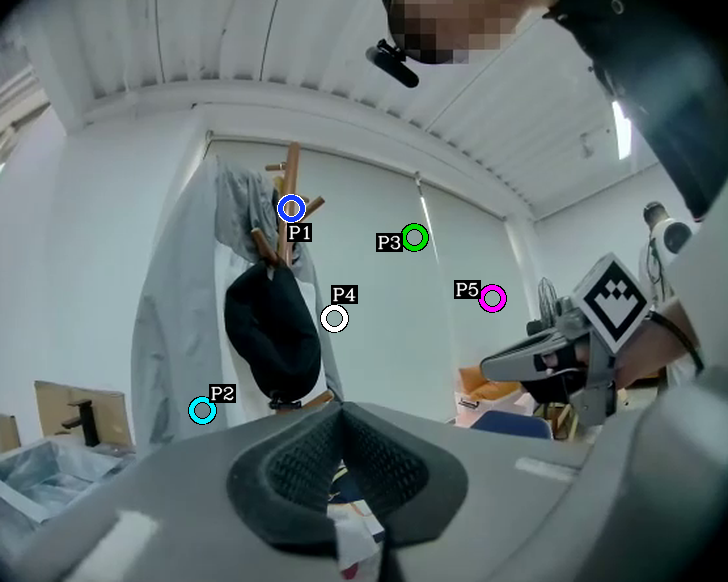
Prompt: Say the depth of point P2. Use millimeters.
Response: 117

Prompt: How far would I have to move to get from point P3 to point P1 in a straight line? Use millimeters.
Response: 1294

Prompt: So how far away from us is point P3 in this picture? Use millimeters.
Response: 1550

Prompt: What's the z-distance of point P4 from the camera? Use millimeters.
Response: 1054

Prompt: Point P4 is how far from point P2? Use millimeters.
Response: 938

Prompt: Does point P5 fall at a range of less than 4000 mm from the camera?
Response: yes

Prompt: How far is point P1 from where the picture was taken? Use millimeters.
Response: 409

